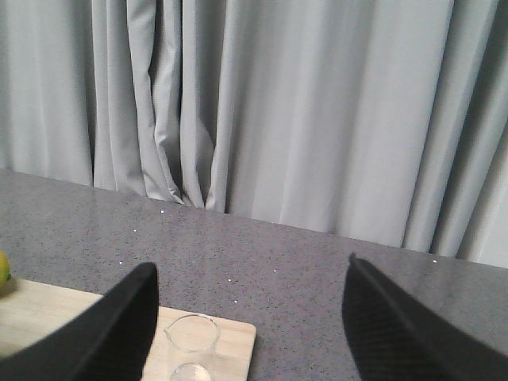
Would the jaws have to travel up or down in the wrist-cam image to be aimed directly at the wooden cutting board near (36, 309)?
Down
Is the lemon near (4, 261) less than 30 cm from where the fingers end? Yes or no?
No
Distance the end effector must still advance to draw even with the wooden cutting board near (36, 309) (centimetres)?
27.0 cm
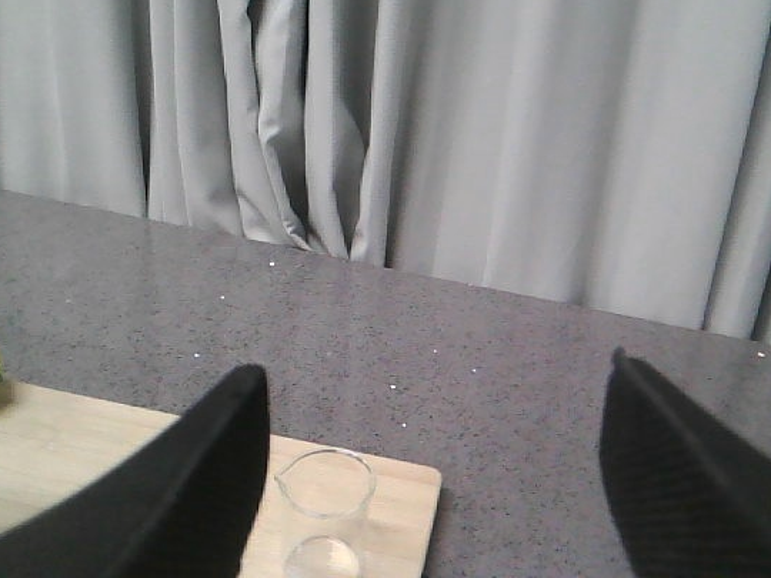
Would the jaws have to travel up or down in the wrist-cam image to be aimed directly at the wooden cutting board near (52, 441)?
Down
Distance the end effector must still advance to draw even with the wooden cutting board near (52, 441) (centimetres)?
26.9 cm
